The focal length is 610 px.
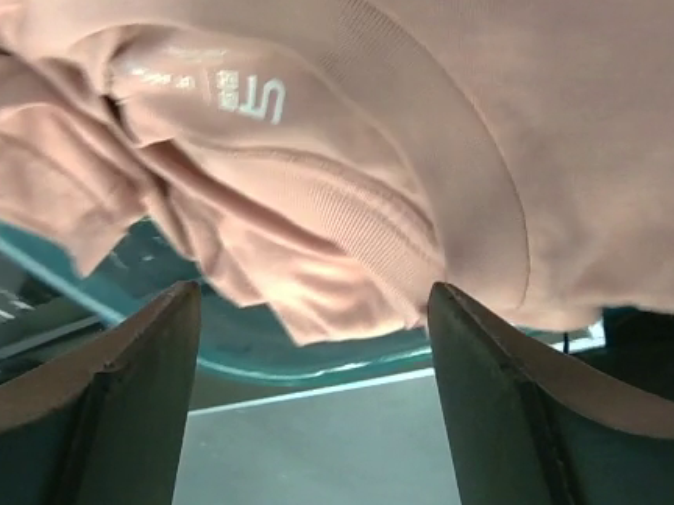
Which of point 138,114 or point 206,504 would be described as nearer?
point 138,114

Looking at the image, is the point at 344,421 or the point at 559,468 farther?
the point at 344,421

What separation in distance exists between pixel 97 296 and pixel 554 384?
23.6cm

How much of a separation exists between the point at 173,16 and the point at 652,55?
108 millimetres

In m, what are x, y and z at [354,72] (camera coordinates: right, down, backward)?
(0.004, -0.041, -0.138)

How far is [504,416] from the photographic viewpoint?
0.094 m

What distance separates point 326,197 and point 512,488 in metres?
0.099

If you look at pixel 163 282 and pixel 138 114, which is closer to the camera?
pixel 138 114

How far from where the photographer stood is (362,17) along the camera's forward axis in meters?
0.128

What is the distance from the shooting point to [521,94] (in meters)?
0.139

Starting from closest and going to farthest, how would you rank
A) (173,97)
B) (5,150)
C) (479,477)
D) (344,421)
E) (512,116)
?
(479,477)
(512,116)
(173,97)
(5,150)
(344,421)

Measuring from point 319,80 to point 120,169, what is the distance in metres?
0.137

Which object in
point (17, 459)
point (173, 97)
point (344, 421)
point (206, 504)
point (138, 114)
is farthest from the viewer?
point (206, 504)

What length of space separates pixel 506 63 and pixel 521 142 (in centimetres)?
2.2

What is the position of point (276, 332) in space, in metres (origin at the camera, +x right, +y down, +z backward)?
(-0.030, 0.039, -0.302)

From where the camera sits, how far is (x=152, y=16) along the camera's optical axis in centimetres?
14.5

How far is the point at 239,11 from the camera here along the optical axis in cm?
13.5

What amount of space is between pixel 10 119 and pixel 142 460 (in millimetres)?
175

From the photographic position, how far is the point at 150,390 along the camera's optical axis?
10.7cm

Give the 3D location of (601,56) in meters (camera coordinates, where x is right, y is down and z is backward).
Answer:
(0.057, -0.042, -0.130)

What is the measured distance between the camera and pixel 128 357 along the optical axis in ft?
0.321

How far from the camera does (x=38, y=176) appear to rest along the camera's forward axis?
0.808 ft

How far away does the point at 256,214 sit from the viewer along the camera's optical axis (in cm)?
24.2
